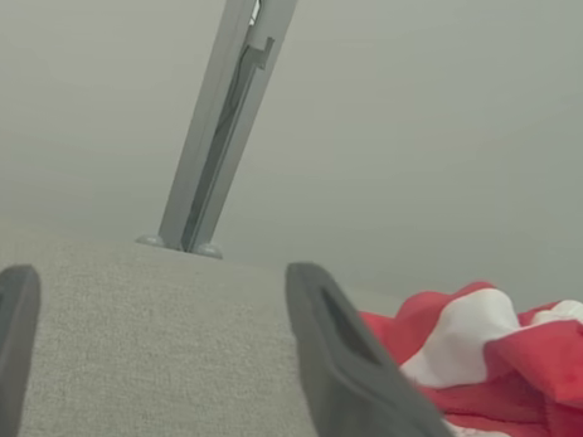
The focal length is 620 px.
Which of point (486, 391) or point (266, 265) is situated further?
point (266, 265)

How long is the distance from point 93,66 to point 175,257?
0.295 meters

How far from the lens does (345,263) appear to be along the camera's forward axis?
83.1cm

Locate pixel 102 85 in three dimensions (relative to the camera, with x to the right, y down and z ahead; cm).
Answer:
(-20.1, -14.4, 64.7)

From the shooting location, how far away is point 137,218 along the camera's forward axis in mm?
727

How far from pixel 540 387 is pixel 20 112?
0.560 m

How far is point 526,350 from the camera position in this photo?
27.6 cm

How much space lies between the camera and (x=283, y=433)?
30.5 centimetres

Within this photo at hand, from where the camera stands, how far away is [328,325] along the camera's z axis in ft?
0.298

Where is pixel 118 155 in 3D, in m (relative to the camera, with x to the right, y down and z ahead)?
(-0.193, -0.071, 0.686)

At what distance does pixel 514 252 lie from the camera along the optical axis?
87.7 centimetres

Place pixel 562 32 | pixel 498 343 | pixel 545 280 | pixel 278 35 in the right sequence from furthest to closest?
pixel 545 280 → pixel 562 32 → pixel 278 35 → pixel 498 343

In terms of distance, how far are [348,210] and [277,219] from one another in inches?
3.45

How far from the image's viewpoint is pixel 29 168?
664 millimetres

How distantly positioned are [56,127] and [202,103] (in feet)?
0.539

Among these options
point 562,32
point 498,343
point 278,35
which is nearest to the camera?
point 498,343

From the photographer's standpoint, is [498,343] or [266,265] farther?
[266,265]

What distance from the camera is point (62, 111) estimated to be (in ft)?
2.123

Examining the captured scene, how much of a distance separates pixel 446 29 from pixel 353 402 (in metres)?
0.707

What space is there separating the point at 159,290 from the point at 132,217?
1.161ft

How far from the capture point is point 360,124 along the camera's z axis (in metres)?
0.753

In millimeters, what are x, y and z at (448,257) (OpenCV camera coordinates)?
(198, 50, 861)

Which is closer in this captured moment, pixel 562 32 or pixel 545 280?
pixel 562 32
